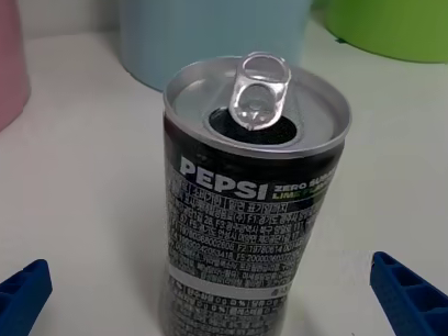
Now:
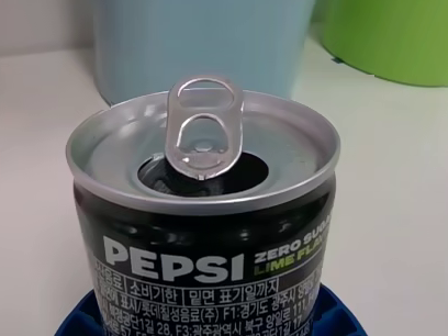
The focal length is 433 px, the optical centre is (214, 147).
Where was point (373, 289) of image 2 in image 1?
[369, 222]
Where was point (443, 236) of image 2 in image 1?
[433, 183]
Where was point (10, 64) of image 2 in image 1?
[43, 45]
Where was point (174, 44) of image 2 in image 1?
[192, 19]
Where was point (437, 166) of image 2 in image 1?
[431, 128]
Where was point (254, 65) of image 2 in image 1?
[263, 37]
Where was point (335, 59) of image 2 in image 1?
[338, 40]
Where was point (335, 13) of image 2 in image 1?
out of view
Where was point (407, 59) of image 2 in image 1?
[406, 38]
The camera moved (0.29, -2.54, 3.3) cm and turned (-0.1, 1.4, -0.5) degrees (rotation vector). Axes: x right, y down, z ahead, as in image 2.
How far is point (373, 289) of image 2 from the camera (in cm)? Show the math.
In image 1: (369, 222)
Lens distortion: small
With the camera's turn undone = (369, 222) rotated by (0.1, -1.4, 0.5) degrees = (356, 222)
Parallax in y = 222 - 289 = -67 px
Pixels from centre = 222 - 147 = 75 px
Depth = (focal length × move down - pixels from centre × move ahead) / parallax = (433 × (-2.54) - 75 × 3.3) / (-67) = (-1099.82 - 247.5) / (-67) = -1347.32 / (-67) = 20.1 cm
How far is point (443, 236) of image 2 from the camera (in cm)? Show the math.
In image 1: (433, 183)
Lens distortion: small
With the camera's turn undone = (433, 183) rotated by (0.1, -1.4, 0.5) degrees = (420, 184)
Parallax in y = 184 - 236 = -52 px
Pixels from centre = 184 - 147 = 37 px
Depth = (focal length × move down - pixels from centre × move ahead) / parallax = (433 × (-2.54) - 37 × 3.3) / (-52) = (-1099.82 - 122.1) / (-52) = -1221.92 / (-52) = 23.5 cm
